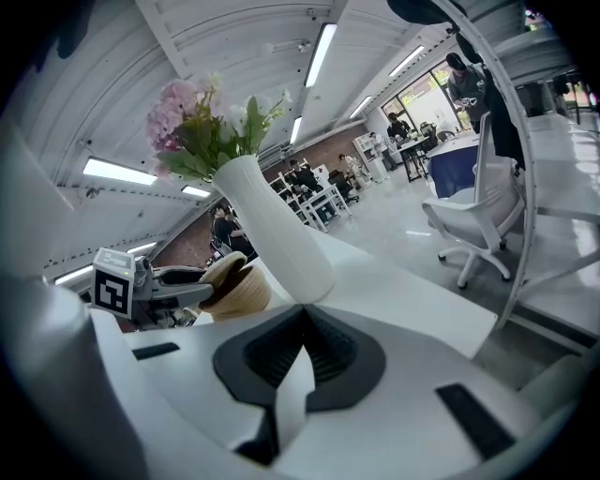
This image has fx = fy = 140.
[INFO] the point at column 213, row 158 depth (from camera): 0.156 m
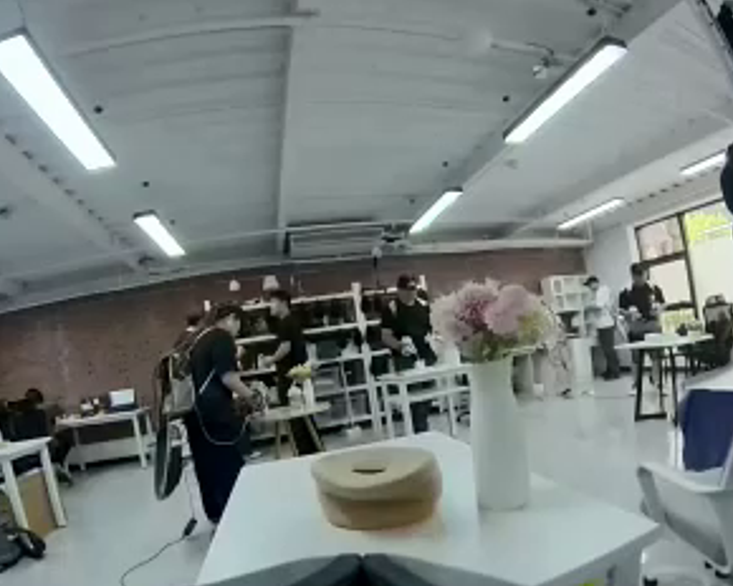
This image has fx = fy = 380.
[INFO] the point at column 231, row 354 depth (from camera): 2.142 m
